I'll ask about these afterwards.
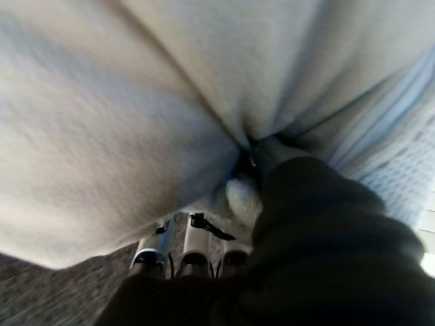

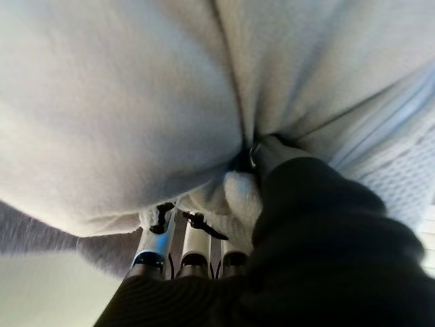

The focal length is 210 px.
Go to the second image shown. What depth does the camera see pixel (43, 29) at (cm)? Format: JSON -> {"estimate_cm": 5.3}
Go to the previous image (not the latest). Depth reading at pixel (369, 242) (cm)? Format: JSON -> {"estimate_cm": 4.4}
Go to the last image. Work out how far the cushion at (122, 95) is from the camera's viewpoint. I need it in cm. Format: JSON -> {"estimate_cm": 6.4}
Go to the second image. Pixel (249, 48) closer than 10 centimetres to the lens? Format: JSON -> {"estimate": true}
